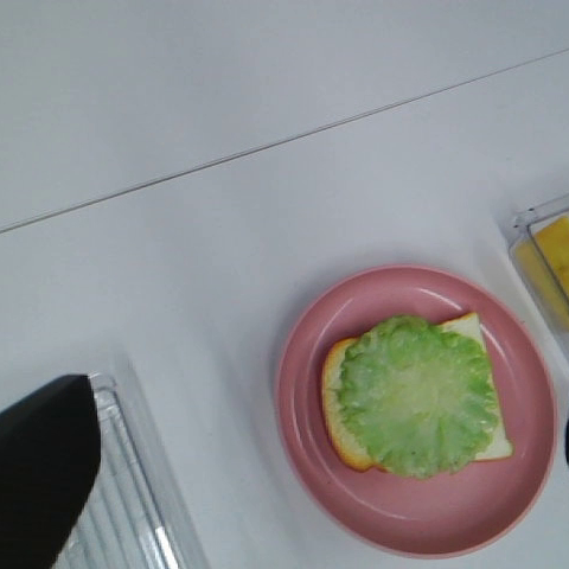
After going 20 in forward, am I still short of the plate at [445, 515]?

no

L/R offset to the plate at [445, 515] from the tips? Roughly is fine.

8 cm to the right

